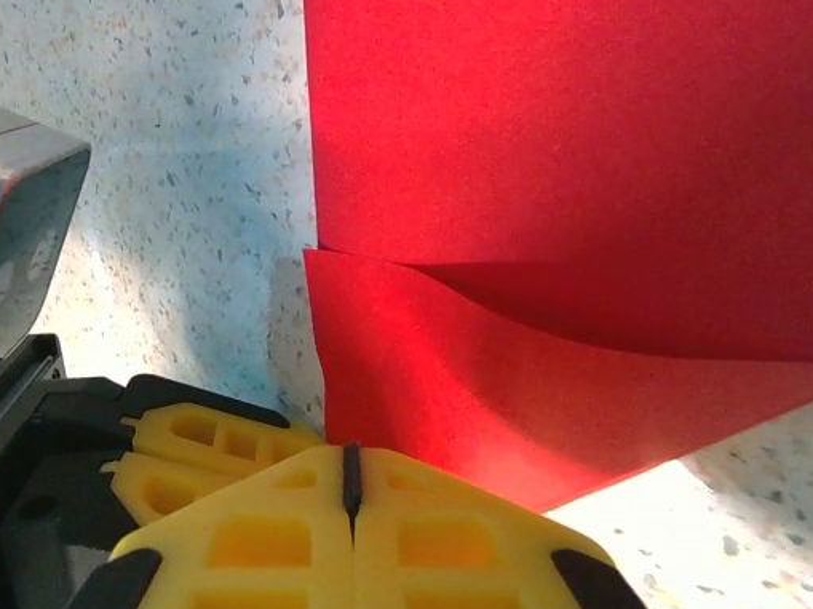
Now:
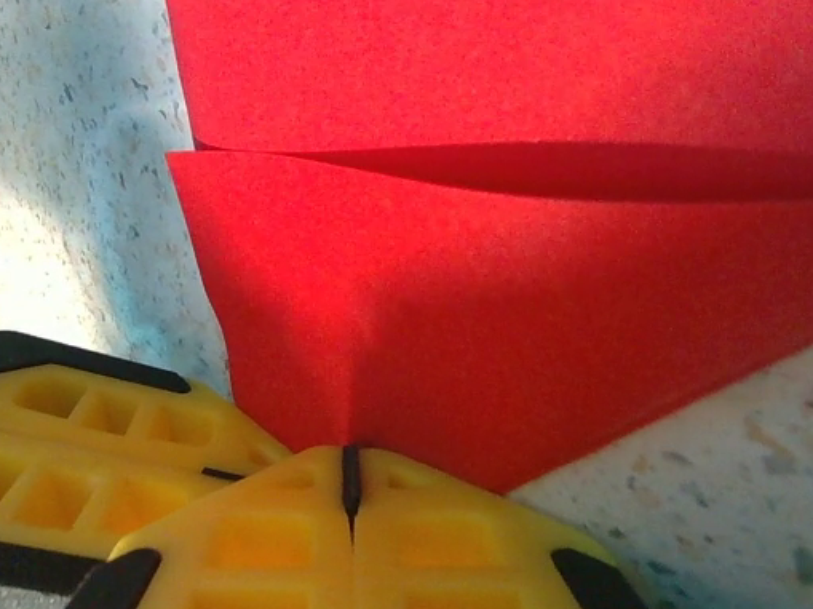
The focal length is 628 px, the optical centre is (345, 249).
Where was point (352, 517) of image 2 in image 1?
on the gripper
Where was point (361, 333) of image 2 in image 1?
[442, 394]
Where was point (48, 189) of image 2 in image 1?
[129, 248]
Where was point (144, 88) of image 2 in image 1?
[257, 194]
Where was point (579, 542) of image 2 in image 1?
on the gripper
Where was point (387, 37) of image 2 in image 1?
[481, 210]
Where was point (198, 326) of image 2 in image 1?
[284, 376]
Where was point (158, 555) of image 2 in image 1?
on the gripper
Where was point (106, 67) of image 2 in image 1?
[218, 170]
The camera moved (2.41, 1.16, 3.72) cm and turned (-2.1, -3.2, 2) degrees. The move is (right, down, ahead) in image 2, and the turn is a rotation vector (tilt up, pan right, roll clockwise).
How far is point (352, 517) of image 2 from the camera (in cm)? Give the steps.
In image 1: it moves with the camera, so can't triangulate
Depth by eye ≈ 7.0 cm
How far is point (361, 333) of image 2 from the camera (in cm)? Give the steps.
In image 1: (442, 394)
Lens distortion: small
Corrected for the turn = (442, 394) rotated by (2.1, 3.2, -2) degrees = (482, 367)
Shift in x = 482 − 361 = 121 px
Pixels from centre = 482 − 345 = 137 px
Depth = (focal length × move right − pixels from centre × move ahead) / shift = (628 × 2.41 − 137 × 3.72) / 121 = (1513.48 − 509.64) / 121 = 1003.84 / 121 = 8.3 cm
